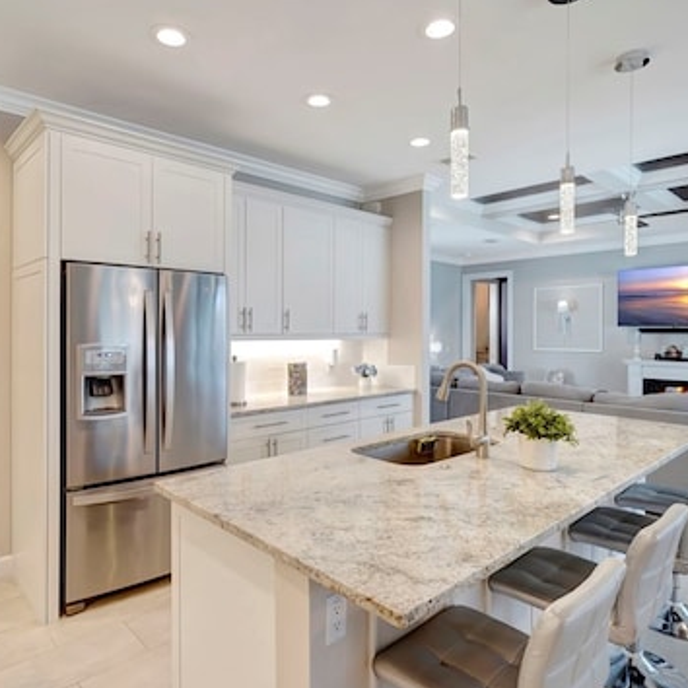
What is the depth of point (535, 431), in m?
2.011
